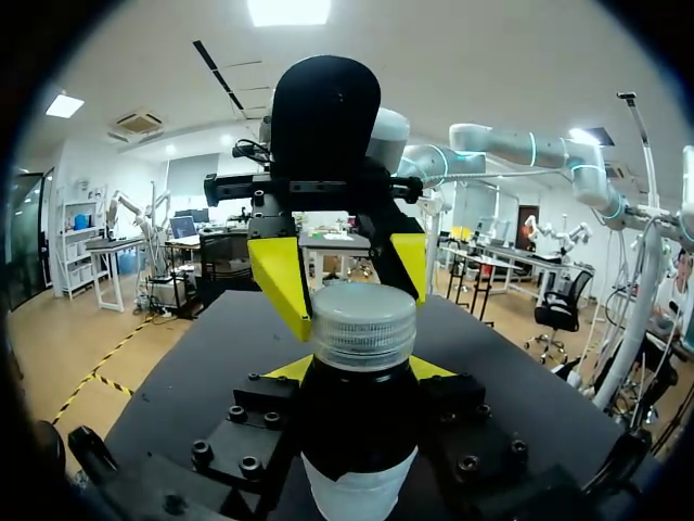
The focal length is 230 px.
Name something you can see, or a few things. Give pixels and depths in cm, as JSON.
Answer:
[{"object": "ribbed pale cap", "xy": [363, 323], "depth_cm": 6.9}]

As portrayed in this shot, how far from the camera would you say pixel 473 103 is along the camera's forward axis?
188.0cm

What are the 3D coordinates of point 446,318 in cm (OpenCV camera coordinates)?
(22.7, 12.5, 53.9)

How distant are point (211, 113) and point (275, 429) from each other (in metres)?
3.51

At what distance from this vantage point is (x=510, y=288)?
12.260 feet

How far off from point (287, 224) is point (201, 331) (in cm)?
39.6

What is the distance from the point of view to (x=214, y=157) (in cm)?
340.2

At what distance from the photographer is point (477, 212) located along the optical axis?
451.1cm

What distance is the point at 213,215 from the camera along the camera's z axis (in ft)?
11.69

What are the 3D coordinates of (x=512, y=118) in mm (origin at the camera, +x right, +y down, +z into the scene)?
(1962, -1883, 1916)

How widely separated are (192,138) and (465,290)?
5.09 meters

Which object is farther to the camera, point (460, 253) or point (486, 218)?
point (486, 218)

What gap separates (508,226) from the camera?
4.51 m

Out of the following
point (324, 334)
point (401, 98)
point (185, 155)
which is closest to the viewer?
point (324, 334)

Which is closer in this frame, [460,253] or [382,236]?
[382,236]

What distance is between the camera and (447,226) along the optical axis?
444.4 centimetres

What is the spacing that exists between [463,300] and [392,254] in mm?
3216

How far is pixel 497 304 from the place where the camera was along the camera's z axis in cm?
298.3
